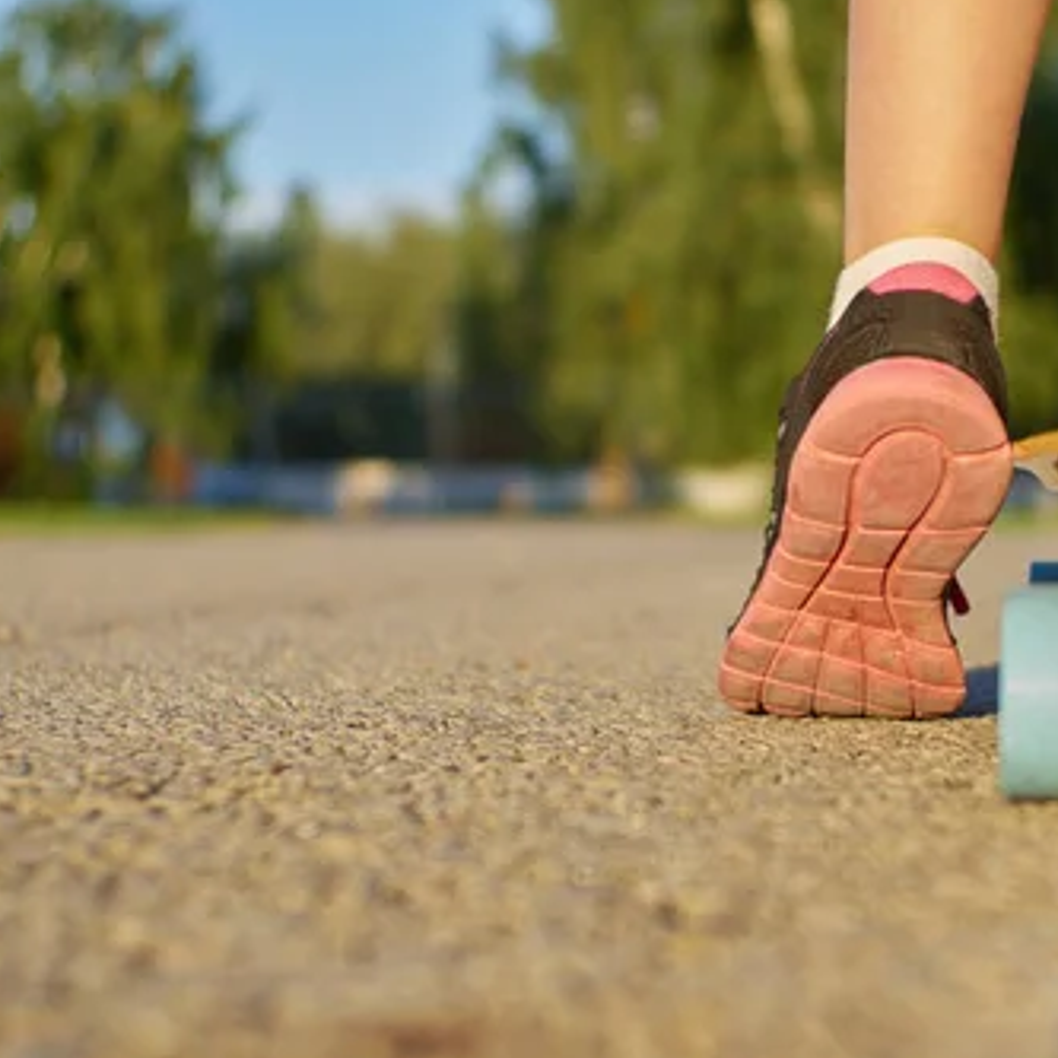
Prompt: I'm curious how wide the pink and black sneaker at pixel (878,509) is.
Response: 2.8 inches

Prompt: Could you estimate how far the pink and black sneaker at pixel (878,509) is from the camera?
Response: 40.8 inches

